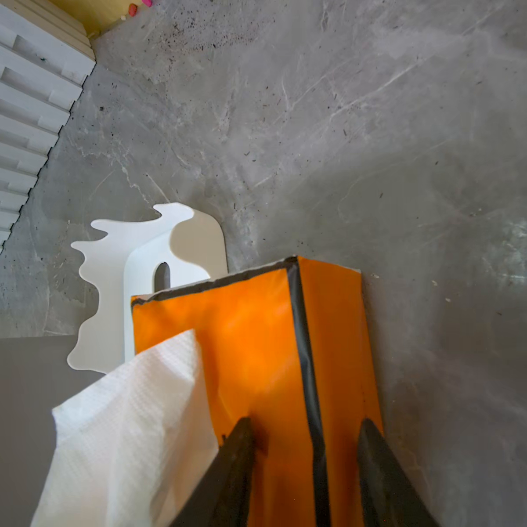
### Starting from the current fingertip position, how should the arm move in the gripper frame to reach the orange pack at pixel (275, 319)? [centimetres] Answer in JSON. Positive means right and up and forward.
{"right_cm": -0.9, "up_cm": 3.0, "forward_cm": 1.6}

